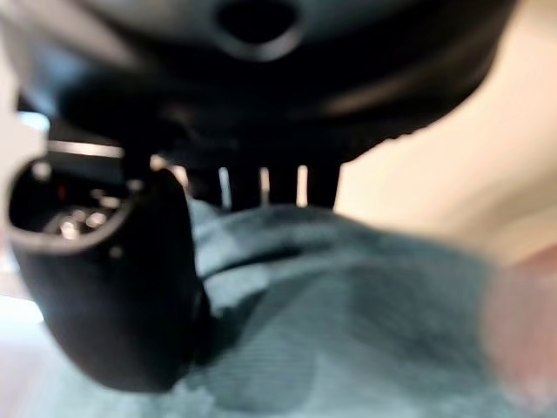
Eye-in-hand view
**Tell me which of the point at (50, 121) and the point at (514, 293) sits nearer to the lens.**
The point at (50, 121).

**hey which is further back, the point at (483, 374) or the point at (106, 80)**
The point at (483, 374).

**Let me know the depth of the point at (276, 340).**
0.092 m.

**What's the depth of the point at (63, 117) in this frame?**
0.060 m.

**What depth would a depth sensor at the camera report for the point at (152, 327)?**
0.075 m.

**How far apart, point to point, are the point at (63, 117) and the point at (276, 340)?**
0.088 m.

